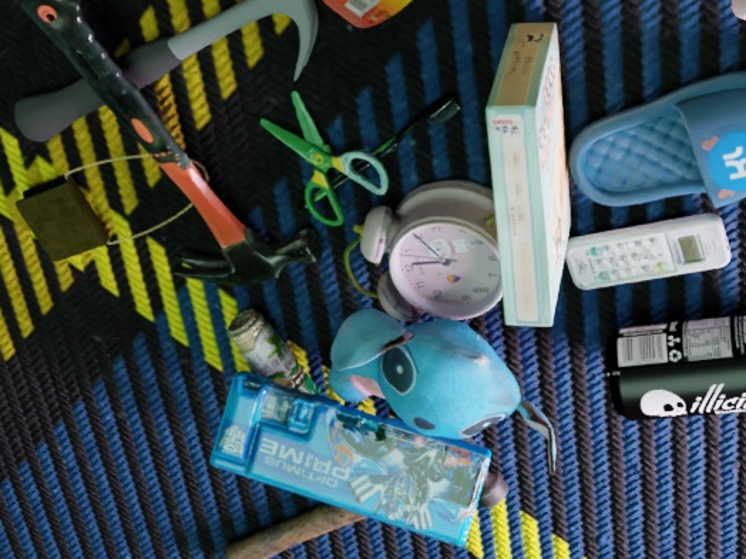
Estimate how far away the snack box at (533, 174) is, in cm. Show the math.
Edge pixels: (518, 22), (541, 327)
Real span across the view ≈ 23.7 cm
Span in the image = sqrt((541 - 518)^2 + (327 - 22)^2) = 306 px
Focal length ≈ 1310 px
Distance from the camera = focal length * real span / span in the image = 1310 * 23.7 / 306 = 101.5 cm
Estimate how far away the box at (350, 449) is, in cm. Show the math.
Edge pixels: (221, 419), (480, 500)
Real span across the view ≈ 25.5 cm
Span in the image = sqrt((480 - 221)^2 + (500 - 419)^2) = 271 px
Distance from the camera = focal length * real span / span in the image = 1310 * 25.5 / 271 = 123.3 cm
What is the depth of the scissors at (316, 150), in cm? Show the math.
Edge pixels: (262, 119), (340, 227)
Real span across the view ≈ 11.3 cm
Span in the image = sqrt((340 - 262)^2 + (227 - 119)^2) = 133 px
Distance from the camera = focal length * real span / span in the image = 1310 * 11.3 / 133 = 111.3 cm
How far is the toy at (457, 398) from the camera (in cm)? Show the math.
Edge pixels: (328, 374), (556, 435)
Real span across the view ≈ 20.6 cm
Span in the image = sqrt((556 - 328)^2 + (435 - 374)^2) = 236 px
Distance from the camera = focal length * real span / span in the image = 1310 * 20.6 / 236 = 114.3 cm
